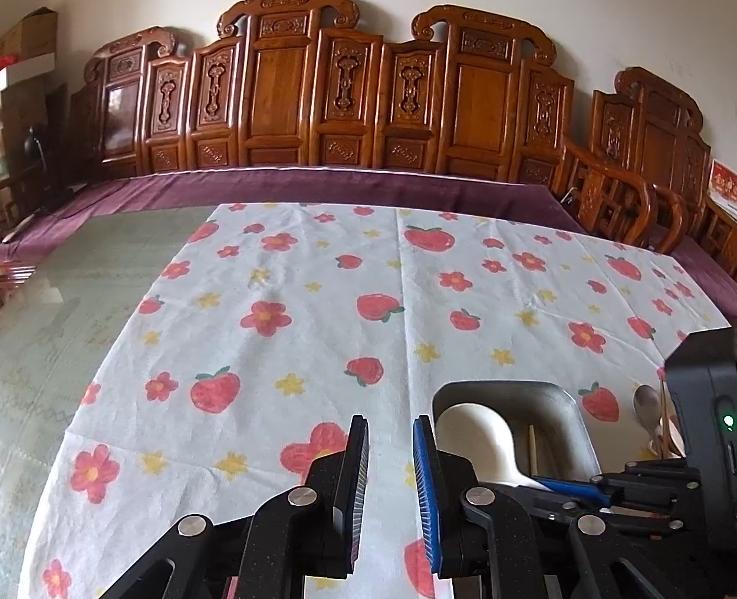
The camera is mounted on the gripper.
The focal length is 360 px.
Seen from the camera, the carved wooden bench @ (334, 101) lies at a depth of 111.3 cm.
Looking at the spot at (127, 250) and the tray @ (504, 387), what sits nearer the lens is the tray @ (504, 387).
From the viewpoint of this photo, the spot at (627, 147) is 107.6 cm away.
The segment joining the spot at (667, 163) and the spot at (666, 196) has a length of 65.5 cm.
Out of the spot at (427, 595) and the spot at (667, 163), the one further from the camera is the spot at (667, 163).
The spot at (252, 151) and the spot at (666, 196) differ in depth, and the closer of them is the spot at (666, 196).
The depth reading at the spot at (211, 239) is 53.0 cm.
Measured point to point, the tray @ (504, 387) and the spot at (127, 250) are 58.9 cm apart.
